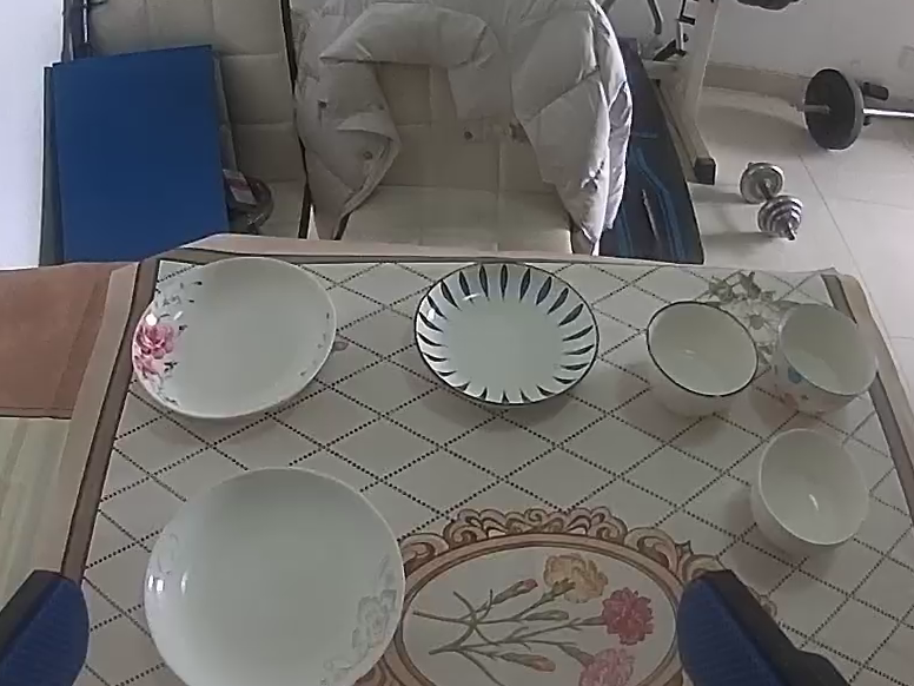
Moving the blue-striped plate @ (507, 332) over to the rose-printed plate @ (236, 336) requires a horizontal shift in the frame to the left.
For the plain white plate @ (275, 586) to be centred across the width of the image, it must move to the right.
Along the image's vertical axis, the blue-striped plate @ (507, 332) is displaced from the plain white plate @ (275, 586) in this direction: up.
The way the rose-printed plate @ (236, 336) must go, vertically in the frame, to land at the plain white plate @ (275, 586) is down.
